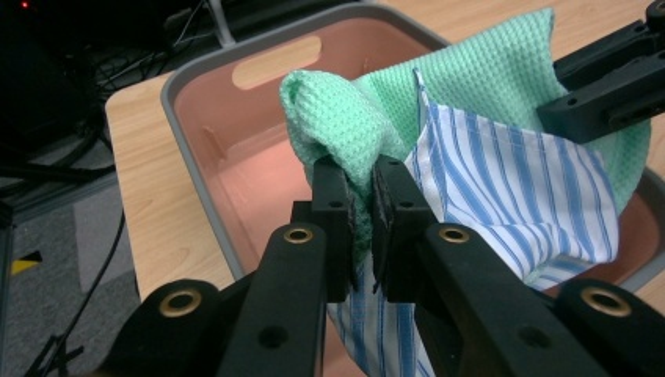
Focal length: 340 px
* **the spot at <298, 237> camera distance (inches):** 3.0
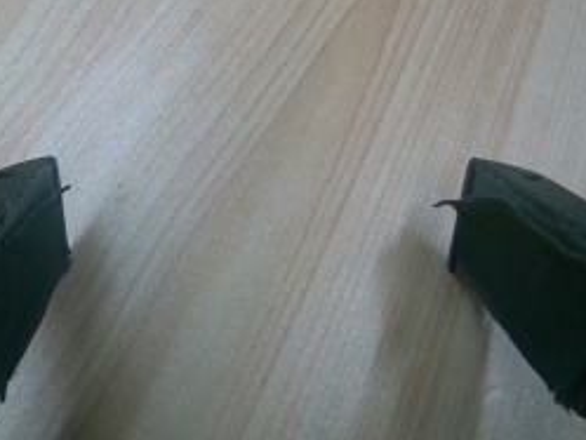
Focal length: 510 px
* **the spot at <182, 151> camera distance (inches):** 4.3
